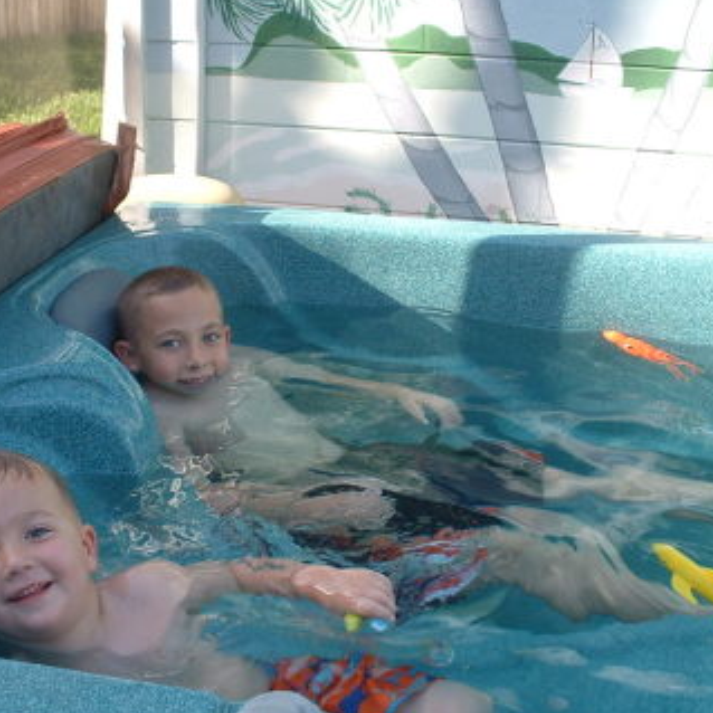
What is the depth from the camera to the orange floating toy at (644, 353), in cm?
323.6
